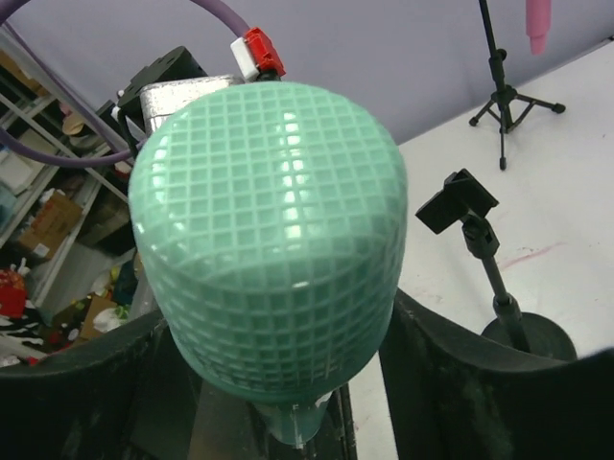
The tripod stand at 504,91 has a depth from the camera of 0.641 m.
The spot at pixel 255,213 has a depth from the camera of 0.063 m.
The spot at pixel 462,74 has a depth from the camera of 0.801 m.
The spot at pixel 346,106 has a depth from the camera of 0.082 m.
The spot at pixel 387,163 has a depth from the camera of 0.072 m.
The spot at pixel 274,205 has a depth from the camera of 0.064 m.
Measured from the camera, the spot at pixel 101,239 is 2.871 m away.
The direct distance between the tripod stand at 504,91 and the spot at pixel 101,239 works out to 2.966 m.
